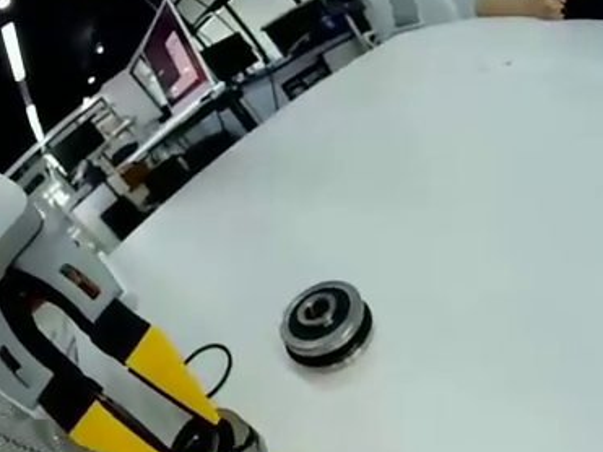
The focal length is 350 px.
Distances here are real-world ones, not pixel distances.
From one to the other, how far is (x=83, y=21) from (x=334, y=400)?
3938mm

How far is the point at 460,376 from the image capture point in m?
0.117

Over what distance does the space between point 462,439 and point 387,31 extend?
2.566 m

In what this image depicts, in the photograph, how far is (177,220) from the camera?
1.494 feet

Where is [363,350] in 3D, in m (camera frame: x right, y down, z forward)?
(0.030, 0.055, 0.149)

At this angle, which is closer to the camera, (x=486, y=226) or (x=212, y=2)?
(x=486, y=226)

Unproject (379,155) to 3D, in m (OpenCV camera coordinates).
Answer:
(0.074, -0.066, 0.311)

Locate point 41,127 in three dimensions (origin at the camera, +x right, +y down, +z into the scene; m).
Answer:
(-3.277, -1.500, 3.485)

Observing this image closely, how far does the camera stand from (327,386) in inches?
5.54

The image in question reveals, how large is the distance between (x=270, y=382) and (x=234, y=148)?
552 millimetres

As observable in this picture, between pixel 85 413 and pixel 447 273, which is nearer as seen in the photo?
pixel 85 413

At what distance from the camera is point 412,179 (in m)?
0.251

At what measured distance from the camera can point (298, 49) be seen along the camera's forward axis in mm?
2101

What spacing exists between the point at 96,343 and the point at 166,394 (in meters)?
0.039

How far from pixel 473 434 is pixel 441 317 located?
0.058 m

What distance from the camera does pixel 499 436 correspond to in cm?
8.9

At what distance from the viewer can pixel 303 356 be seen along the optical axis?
0.146 m

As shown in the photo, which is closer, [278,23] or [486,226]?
[486,226]

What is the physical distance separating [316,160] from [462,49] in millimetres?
412

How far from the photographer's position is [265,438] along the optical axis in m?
0.129

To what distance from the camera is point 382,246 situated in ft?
0.673

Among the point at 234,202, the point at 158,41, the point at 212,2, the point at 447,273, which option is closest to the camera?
the point at 447,273

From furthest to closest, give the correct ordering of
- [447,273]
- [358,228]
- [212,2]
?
[212,2]
[358,228]
[447,273]
